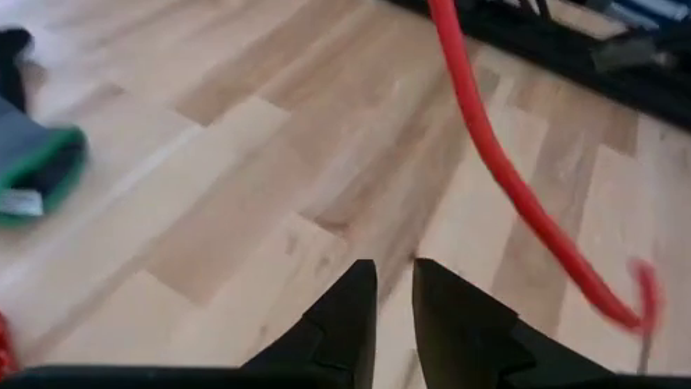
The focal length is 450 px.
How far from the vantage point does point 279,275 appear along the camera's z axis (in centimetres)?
25.6

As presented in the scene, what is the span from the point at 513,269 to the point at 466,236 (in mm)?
36

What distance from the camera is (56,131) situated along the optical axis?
10.28 inches

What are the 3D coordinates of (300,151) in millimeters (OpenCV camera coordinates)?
(-33, -31, 324)

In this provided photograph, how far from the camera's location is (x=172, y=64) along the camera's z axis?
14.27 inches

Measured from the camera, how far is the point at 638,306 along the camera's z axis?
288mm

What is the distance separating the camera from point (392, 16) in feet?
1.573

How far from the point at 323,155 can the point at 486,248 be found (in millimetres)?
129

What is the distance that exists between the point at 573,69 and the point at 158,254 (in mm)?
412

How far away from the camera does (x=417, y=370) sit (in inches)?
9.23

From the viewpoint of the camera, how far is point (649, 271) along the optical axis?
0.310 meters

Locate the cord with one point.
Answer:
(489,156)

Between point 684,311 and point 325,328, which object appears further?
point 684,311

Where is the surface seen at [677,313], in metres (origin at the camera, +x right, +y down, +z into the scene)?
(0.215, 0.077, 0.290)

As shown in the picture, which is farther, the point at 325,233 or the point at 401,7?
the point at 401,7

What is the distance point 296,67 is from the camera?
1.278 feet

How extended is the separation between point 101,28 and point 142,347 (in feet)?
0.950

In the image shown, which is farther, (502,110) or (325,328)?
(502,110)
